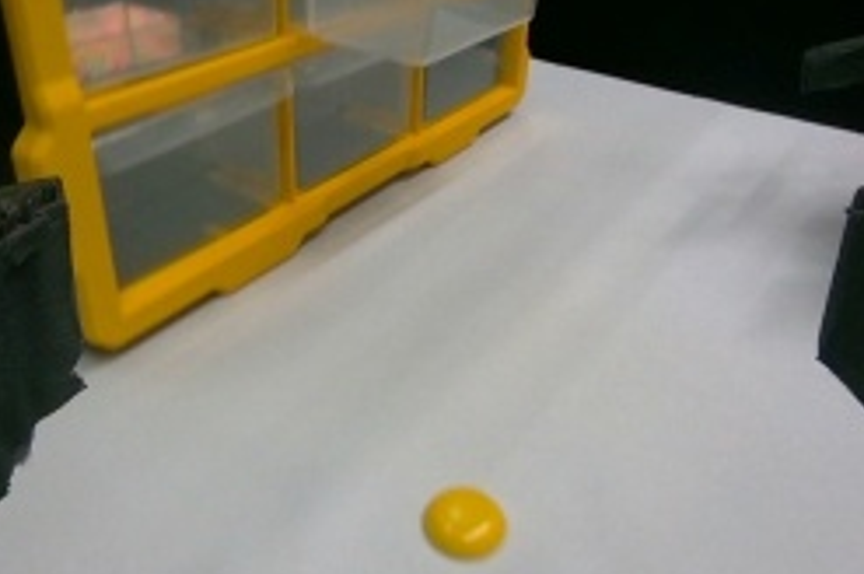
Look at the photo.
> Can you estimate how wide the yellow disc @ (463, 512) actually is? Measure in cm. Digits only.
2.9
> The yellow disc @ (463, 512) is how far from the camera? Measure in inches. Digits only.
10.6
